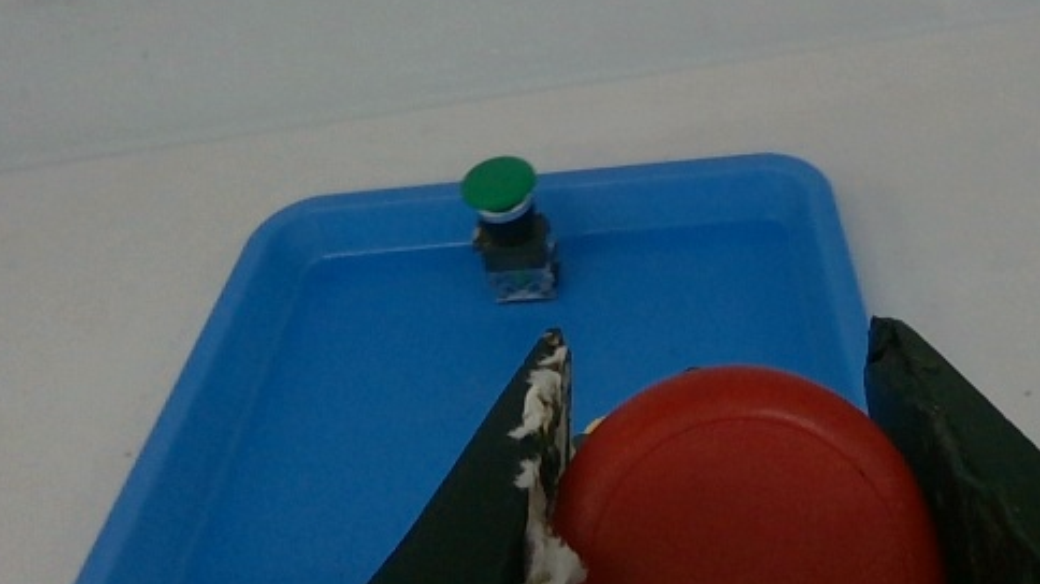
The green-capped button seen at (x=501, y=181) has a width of 4 cm.
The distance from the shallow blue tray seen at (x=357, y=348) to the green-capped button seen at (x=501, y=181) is 12 cm.
